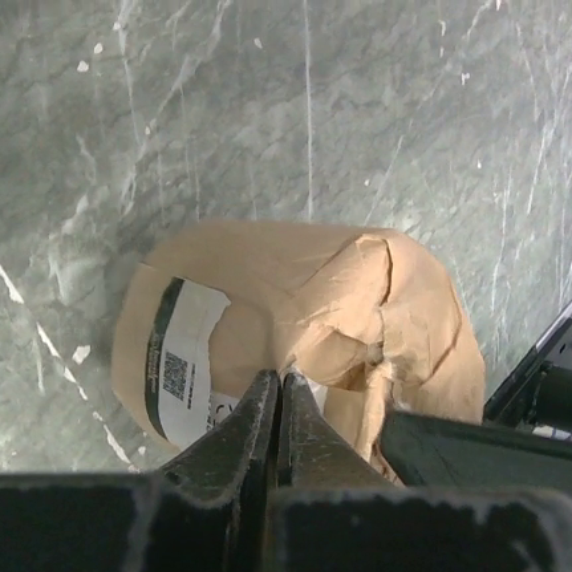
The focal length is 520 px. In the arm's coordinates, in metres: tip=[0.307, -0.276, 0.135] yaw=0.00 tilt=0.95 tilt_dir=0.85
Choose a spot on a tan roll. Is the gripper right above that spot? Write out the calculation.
Tan roll: at (282, 319)
Going straight down, the gripper lands at: (310, 387)
Gap right in the image ≈ -0.012 m
Gap up in the image ≈ 0.022 m
Image right, in the arm's axes = (cos(yaw), sin(yaw)) = (cos(0.00), sin(0.00)) = (1.000, 0.000)
Image up, in the arm's axes = (-sin(yaw), cos(yaw)) = (0.000, 1.000)
Move = gap right · image right + gap up · image up = -0.012 · (1.000, 0.000) + 0.022 · (0.000, 1.000) = (-0.012, 0.022) m
Target = tip + move = (0.307, -0.276) + (-0.012, 0.022) = (0.295, -0.254) m
Length of the move = √((-0.012)² + 0.022²) = 0.025 m
Lined up (within 0.02 m)? 0.025 ≥ 0.02, so no
